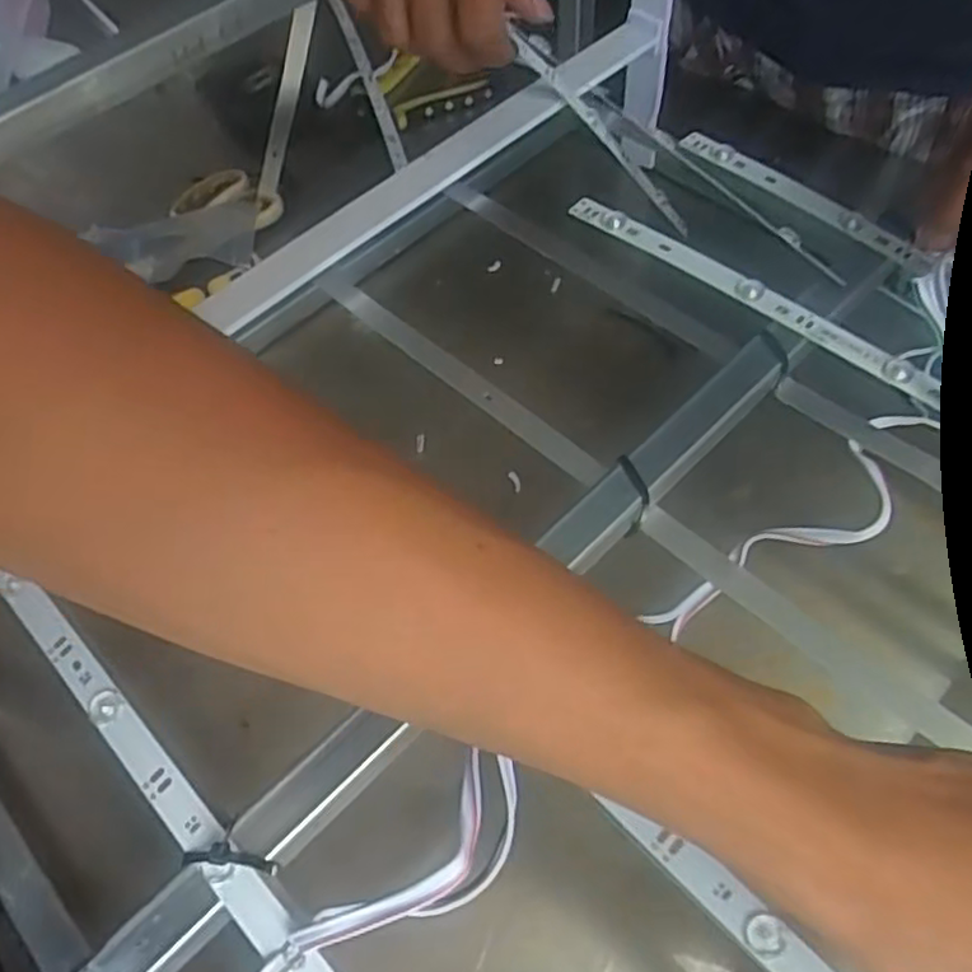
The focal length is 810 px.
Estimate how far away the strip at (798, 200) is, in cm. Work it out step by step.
Opposite edges: (686, 135), (927, 266)
Physical size ≈ 14.6 cm
Size in pixels = sqrt((927 - 686)^2 + (266 - 135)^2) = 274 px
Depth = focal length * physical size / size in pixels = 810 * 14.6 / 274 = 43.2 cm
